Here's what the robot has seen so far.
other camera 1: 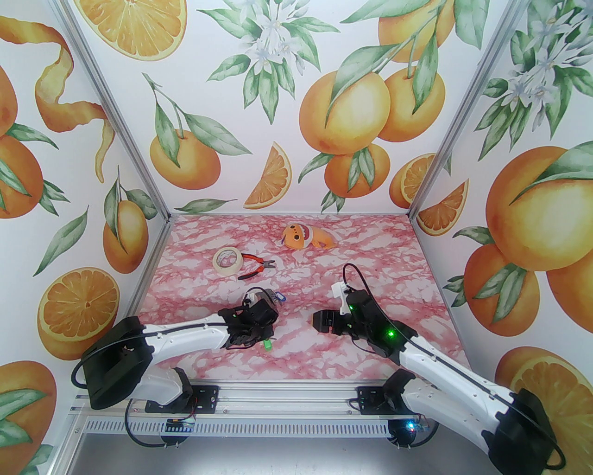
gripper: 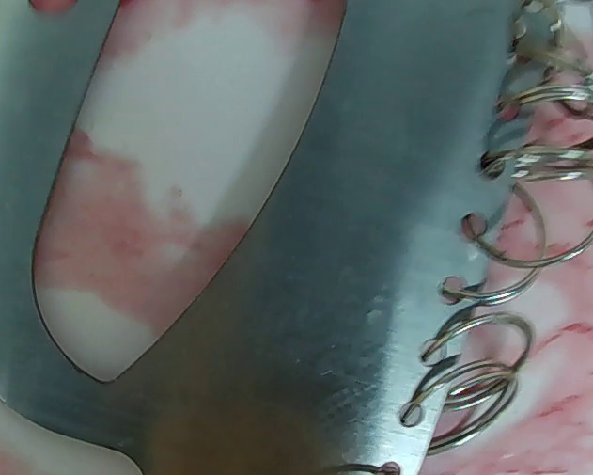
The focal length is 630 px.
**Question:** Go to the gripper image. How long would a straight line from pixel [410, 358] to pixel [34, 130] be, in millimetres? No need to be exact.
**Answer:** 64 millimeters

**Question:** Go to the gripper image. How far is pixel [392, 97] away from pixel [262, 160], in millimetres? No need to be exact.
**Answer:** 21 millimeters

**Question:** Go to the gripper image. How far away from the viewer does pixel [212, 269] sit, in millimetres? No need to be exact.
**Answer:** 93 millimeters

